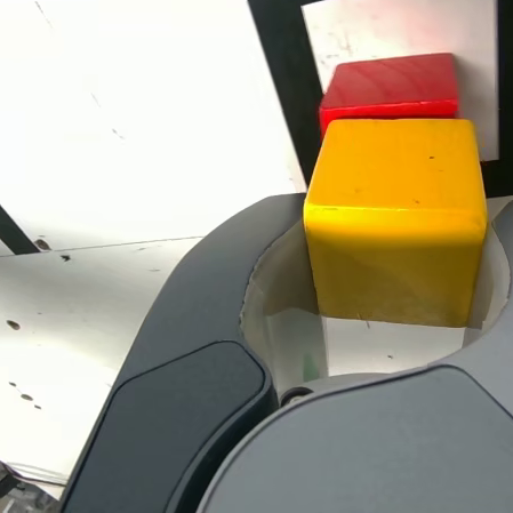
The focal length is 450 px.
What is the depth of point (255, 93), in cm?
17.3
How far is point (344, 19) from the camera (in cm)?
15.0
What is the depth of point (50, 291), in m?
0.28
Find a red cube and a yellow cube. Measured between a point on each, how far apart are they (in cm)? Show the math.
Red cube: pixel (391, 83), depth ≈ 13.9 cm
Yellow cube: pixel (395, 221), depth ≈ 9.6 cm
Offset across the image ≈ 4.5 cm
Depth offset = 13.9 - 9.6 = 4.3 cm
Straight-line distance = √(offset across the image² + depth offset²) = √(4.5² + 4.3²) = 6.2 cm
